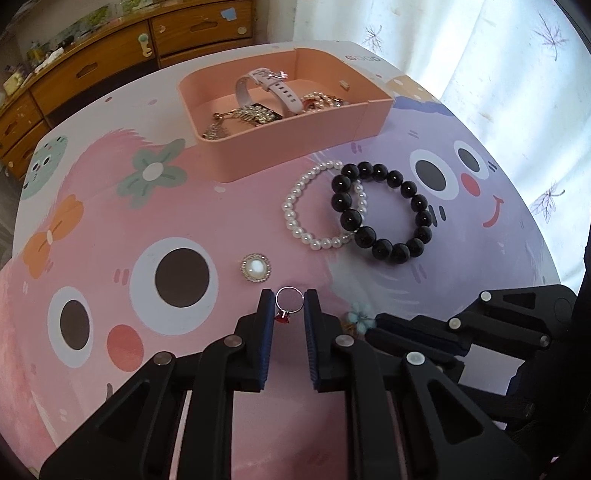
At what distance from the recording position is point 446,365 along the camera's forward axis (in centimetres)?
8.7

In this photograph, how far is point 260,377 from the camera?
0.216ft

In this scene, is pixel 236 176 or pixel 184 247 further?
pixel 236 176

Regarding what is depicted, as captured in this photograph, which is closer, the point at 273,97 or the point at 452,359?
the point at 452,359

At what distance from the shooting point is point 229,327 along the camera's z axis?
13.6 centimetres

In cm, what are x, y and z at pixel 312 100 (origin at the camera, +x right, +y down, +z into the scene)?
(1.9, -15.0, 21.9)

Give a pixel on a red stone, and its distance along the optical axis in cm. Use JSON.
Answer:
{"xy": [287, 303], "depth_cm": 14.6}

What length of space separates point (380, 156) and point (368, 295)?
5.44 inches

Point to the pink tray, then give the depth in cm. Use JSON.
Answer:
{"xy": [296, 125], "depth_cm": 15.8}

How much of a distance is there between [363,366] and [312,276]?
92 mm

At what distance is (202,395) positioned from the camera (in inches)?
2.00

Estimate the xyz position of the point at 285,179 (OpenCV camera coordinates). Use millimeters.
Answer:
(-8, -49, 186)

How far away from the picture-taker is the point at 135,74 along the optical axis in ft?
1.62

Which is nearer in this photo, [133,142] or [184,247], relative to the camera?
[184,247]

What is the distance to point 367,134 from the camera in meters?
0.21

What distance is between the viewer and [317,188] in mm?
185

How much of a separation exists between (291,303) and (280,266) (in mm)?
27

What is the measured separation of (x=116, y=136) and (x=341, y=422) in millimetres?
348

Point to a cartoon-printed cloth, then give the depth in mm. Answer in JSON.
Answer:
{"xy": [106, 206], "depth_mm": 158}

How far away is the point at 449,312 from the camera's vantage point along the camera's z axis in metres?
0.15
